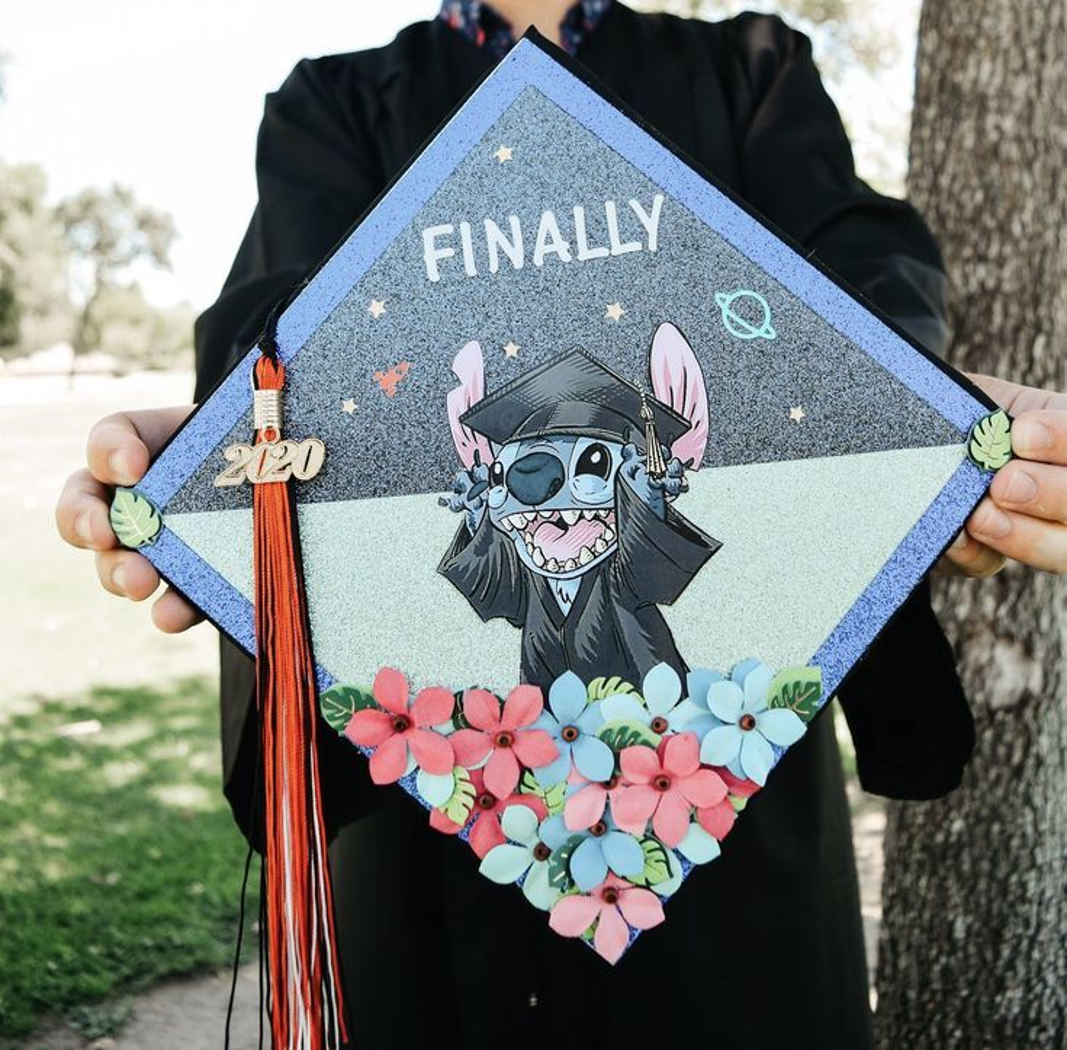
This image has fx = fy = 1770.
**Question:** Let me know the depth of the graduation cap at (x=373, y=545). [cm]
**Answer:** 66.2 cm

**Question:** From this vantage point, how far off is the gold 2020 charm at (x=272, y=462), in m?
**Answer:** 0.656 m

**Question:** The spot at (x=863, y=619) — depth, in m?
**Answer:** 0.646 m

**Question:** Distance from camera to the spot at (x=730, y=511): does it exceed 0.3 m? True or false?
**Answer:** true

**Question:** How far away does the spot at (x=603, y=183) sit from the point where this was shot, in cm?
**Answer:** 66.0 cm

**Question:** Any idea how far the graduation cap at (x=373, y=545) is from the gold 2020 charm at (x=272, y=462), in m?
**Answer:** 0.049 m

